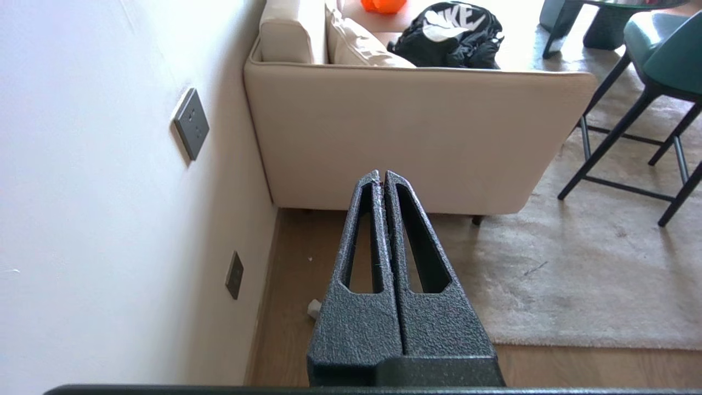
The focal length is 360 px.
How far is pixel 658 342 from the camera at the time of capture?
1.10 meters

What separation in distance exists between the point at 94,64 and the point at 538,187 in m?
1.53

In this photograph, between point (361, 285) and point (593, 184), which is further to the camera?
point (593, 184)

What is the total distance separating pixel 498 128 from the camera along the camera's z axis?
916 mm

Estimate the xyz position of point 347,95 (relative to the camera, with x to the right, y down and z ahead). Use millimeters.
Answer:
(-8, -259, 846)

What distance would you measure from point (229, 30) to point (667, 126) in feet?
6.80

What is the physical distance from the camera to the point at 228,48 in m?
0.73

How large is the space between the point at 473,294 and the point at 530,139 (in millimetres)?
530

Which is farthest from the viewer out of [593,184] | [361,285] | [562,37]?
[562,37]

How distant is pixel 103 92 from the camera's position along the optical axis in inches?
14.42

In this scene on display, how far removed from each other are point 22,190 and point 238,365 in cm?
72.3

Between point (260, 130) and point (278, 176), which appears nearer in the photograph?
point (260, 130)

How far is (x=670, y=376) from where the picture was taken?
3.409ft

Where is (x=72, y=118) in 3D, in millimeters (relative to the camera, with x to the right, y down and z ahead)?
(-255, -79, 326)

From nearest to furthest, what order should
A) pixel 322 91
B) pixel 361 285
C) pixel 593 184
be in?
pixel 322 91 < pixel 361 285 < pixel 593 184

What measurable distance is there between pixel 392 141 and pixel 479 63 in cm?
48.1

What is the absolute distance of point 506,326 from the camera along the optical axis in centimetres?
111.7

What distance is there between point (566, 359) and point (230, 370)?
959 mm

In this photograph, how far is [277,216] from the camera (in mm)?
1278

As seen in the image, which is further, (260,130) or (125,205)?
(260,130)

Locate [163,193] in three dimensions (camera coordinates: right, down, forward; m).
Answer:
(-0.259, -0.016, 0.493)

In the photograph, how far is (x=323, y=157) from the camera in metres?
1.01

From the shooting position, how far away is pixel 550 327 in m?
1.12
